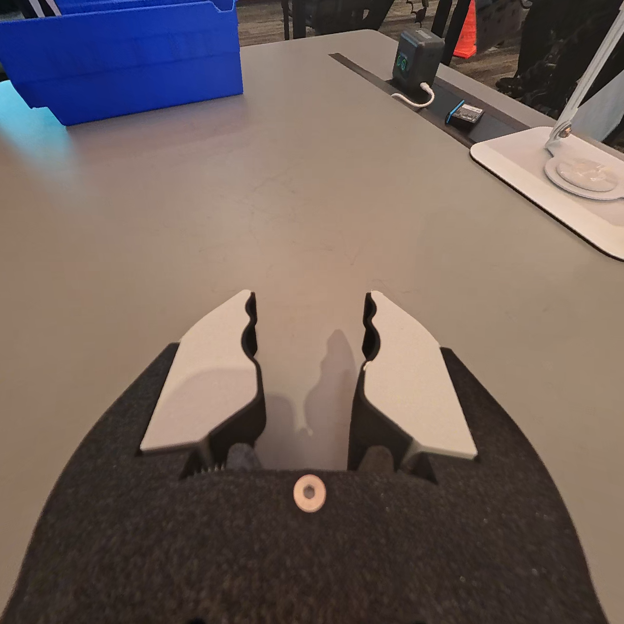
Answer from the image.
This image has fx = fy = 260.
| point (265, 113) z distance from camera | 39.7 centimeters |
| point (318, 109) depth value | 40.7 centimeters |
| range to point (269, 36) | 300.3 centimeters |
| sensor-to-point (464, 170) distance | 32.5 centimeters |
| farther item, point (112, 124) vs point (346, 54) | Point (346, 54) |
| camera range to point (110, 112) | 37.6 centimeters |
